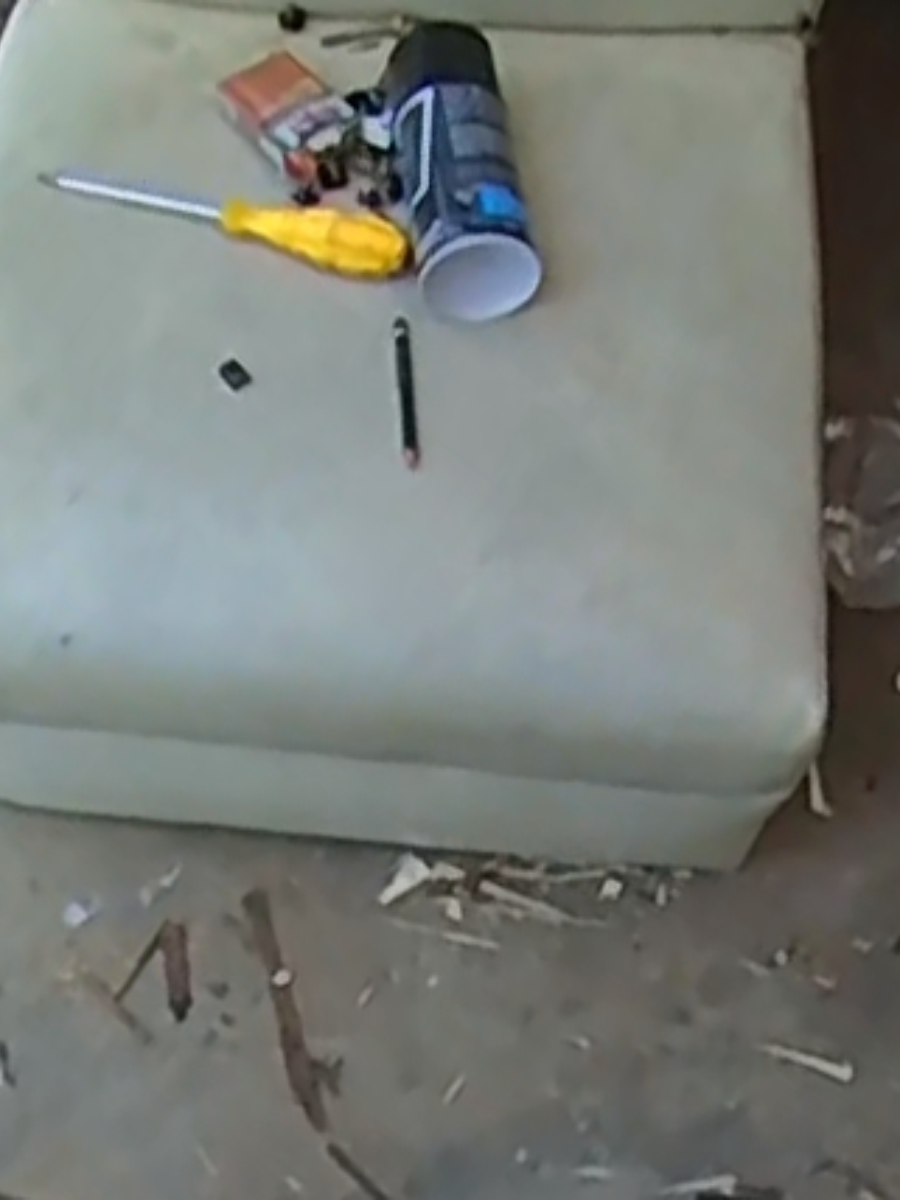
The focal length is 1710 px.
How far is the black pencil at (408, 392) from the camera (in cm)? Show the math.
Opposite edges: (399, 316), (412, 468)
Actual span across the line of sight: about 8.1 cm
Span in the image = sqrt((412 - 399)^2 + (468 - 316)^2) = 153 px
Depth = focal length * actual span / span in the image = 1710 * 8.1 / 153 = 90.5 cm
